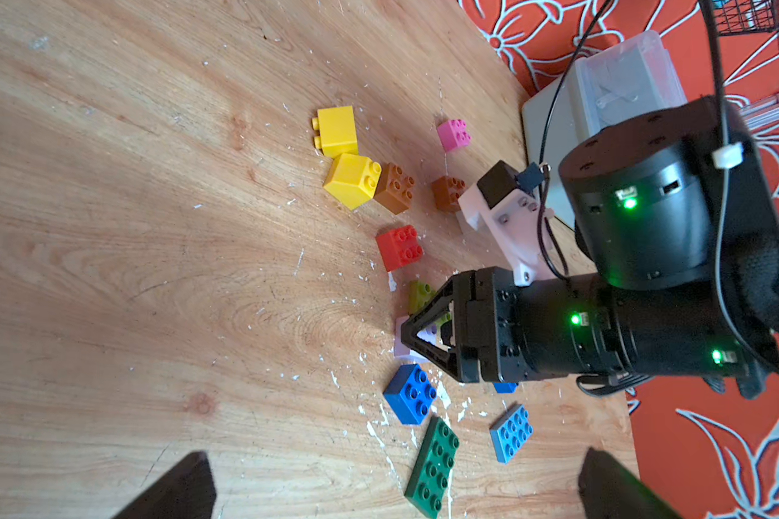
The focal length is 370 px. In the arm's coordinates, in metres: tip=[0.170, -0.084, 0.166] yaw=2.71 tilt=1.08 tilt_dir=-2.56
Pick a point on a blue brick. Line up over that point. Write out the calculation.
Blue brick: at (408, 393)
Spot straight below the gripper: (185, 441)
Offset right in the picture ≈ 0.152 m
Offset up in the picture ≈ 0.026 m
Picture right, in the arm's axes = (cos(yaw), sin(yaw)) = (cos(2.71), sin(2.71)) = (-0.908, 0.418)
Picture up, in the arm's axes = (-sin(yaw), cos(yaw)) = (-0.418, -0.908)
Move = offset right × picture right + offset up × picture up = 0.152 × (-0.908, 0.418) + 0.026 × (-0.418, -0.908) = (-0.149, 0.040) m
New position = tip + move = (0.170, -0.084) + (-0.149, 0.040) = (0.021, -0.044) m
Distance to move = √((-0.149)² + 0.040²) = 0.154 m
Already lined up (within 0.02 m)? 0.154 ≥ 0.02, so no
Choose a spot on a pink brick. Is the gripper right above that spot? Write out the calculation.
Pink brick: at (452, 129)
Spot straight below the gripper: (185, 441)
Offset right in the picture ≈ 0.232 m
Offset up in the picture ≈ 0.306 m
Picture right, in the arm's axes = (cos(yaw), sin(yaw)) = (cos(2.71), sin(2.71)) = (-0.908, 0.418)
Picture up, in the arm's axes = (-sin(yaw), cos(yaw)) = (-0.418, -0.908)
Move = offset right × picture right + offset up × picture up = 0.232 × (-0.908, 0.418) + 0.306 × (-0.418, -0.908) = (-0.339, -0.181) m
New position = tip + move = (0.170, -0.084) + (-0.339, -0.181) = (-0.169, -0.265) m
Distance to move = √((-0.339)² + (-0.181)²) = 0.384 m
Lined up (within 0.02 m)? 0.384 ≥ 0.02, so no
